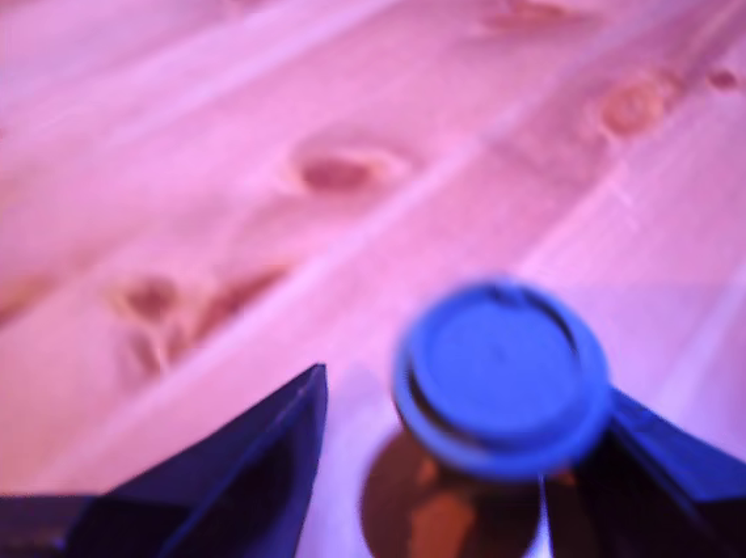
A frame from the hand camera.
Measured across, the coffee capsule near (502, 376) comes to 34 mm.
